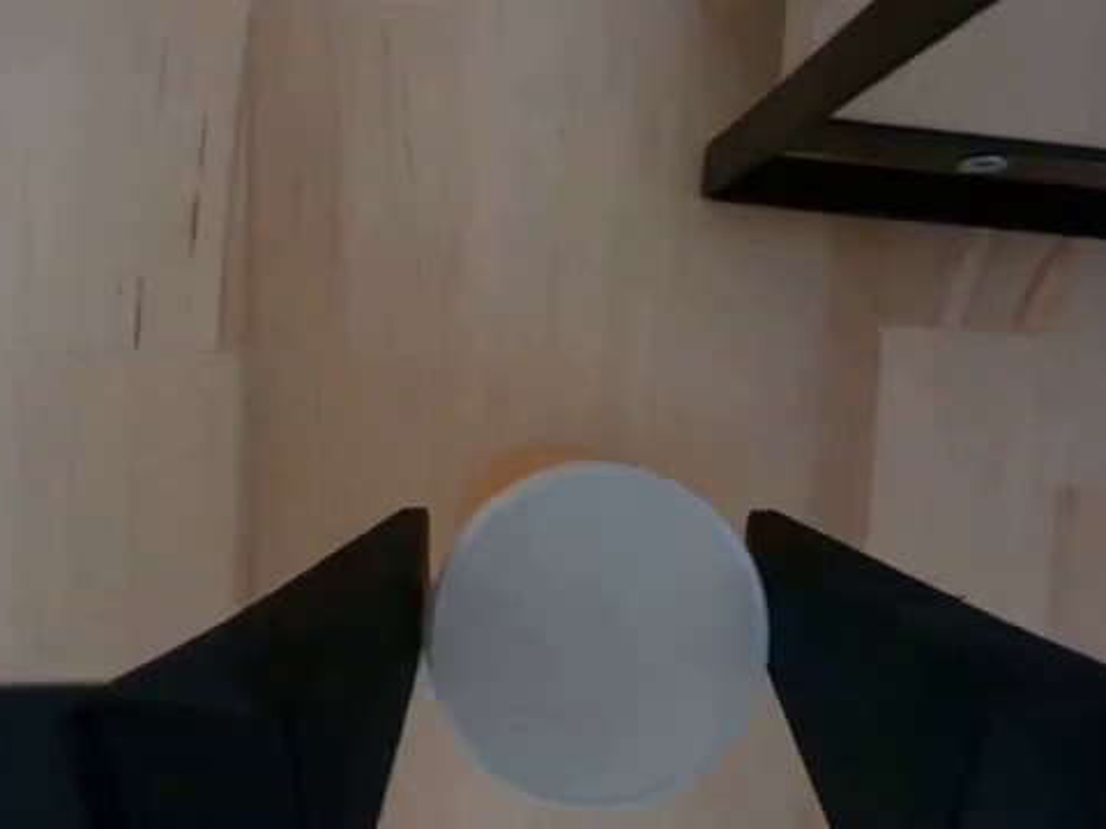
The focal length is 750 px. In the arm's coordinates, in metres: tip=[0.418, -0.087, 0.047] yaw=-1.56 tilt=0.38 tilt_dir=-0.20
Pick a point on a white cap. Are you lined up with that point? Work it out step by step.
White cap: at (595, 634)
Spot straight below the gripper: (601, 551)
Gap right in the image: about -0.003 m
Gap up in the image: about -0.008 m
Image right, in the arm's axes = (cos(yaw), sin(yaw)) = (cos(-1.56), sin(-1.56)) = (0.011, -1.000)
Image up, in the arm's axes = (-sin(yaw), cos(yaw)) = (1.000, 0.011)
Move = gap right * image right + gap up * image up = -0.003 * (0.011, -1.000) + (-0.008) * (1.000, 0.011) = (-0.008, 0.003) m
New position = tip + move = (0.418, -0.087) + (-0.008, 0.003) = (0.410, -0.084) m
Distance to move = sqrt((-0.008)^2 + 0.003^2) = 0.009 m
Lined up (within 0.02 m)? 0.009 < 0.02, so yes
